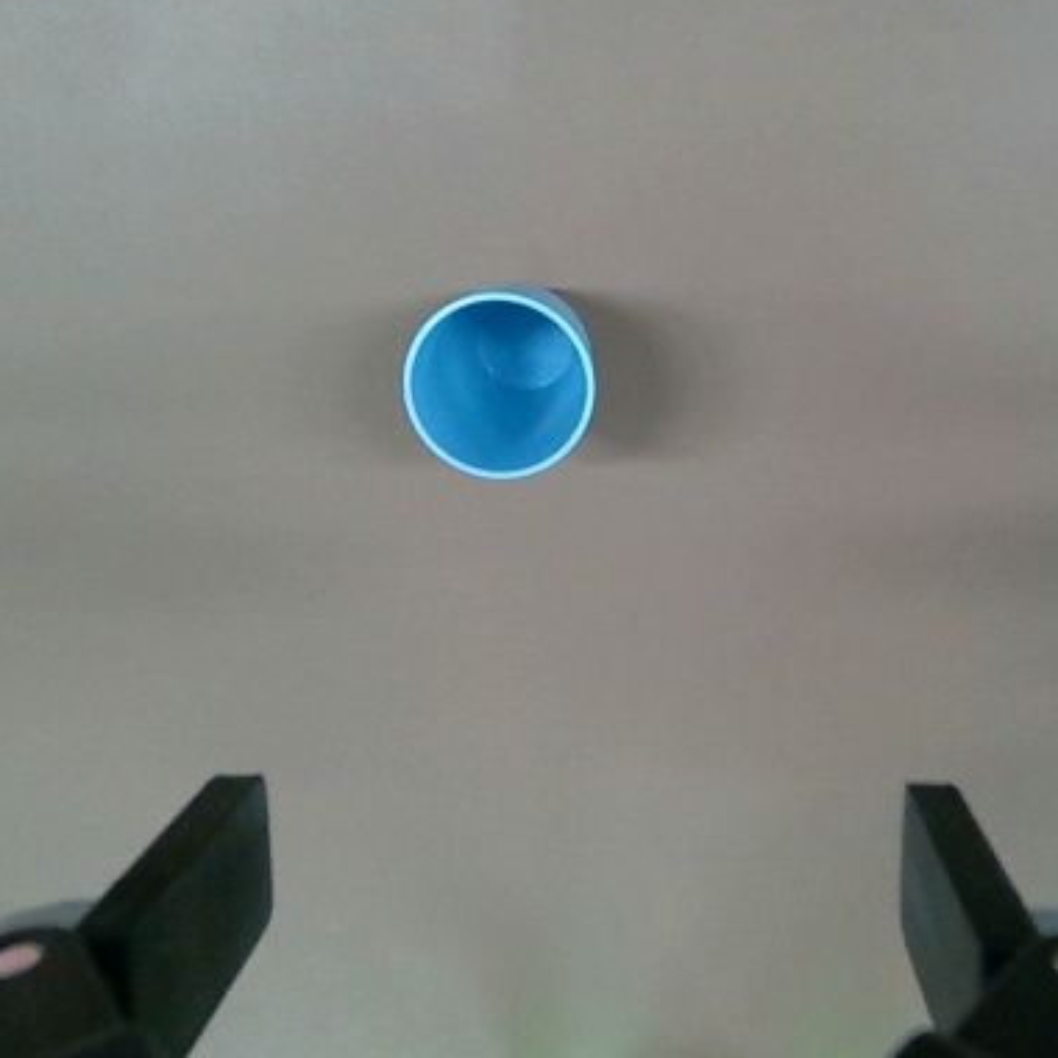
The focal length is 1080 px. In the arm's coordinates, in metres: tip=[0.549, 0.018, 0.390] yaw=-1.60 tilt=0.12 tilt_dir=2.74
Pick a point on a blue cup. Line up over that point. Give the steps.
Blue cup: at (502, 382)
Where the gripper would land: (671, 359)
Error right in the image ≈ -0.086 m
Error up in the image ≈ -0.011 m
Image right, in the arm's axes = (cos(yaw), sin(yaw)) = (cos(-1.60), sin(-1.60)) = (-0.029, -1.000)
Image up, in the arm's axes = (-sin(yaw), cos(yaw)) = (1.000, -0.029)
Move = error right * image right + error up * image up = -0.086 * (-0.029, -1.000) + (-0.011) * (1.000, -0.029) = (-0.009, 0.086) m
New position = tip + move = (0.549, 0.018) + (-0.009, 0.086) = (0.540, 0.104) m
Length of the move = sqrt((-0.009)^2 + 0.086^2) = 0.086 m
Already lined up (within 0.02 m)? 0.086 >= 0.02, so no
